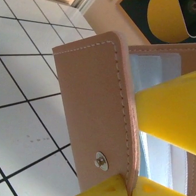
The distance from the camera to pixel (8, 180) minus the distance to pixel (169, 86) comes out to 21.4 cm.
The card holder @ (96, 106) sits 9.4 cm from the camera.
The distance from the camera to pixel (167, 107) is 8.4 cm.
